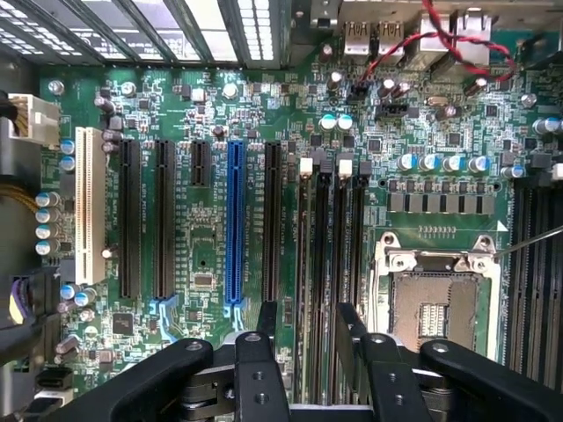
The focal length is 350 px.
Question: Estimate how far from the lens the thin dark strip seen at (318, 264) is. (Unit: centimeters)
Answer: 20.0 centimeters or so.

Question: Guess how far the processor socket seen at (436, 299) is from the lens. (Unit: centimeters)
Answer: Close to 20.1 centimeters.

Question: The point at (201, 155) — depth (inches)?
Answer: Roughly 7.6 inches from the viewpoint.

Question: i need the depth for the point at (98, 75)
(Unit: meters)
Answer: 0.198 meters, roughly.

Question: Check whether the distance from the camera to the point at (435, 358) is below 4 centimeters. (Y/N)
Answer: N

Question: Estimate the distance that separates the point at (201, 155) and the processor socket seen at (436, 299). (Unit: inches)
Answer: It comes to 6.2 inches.

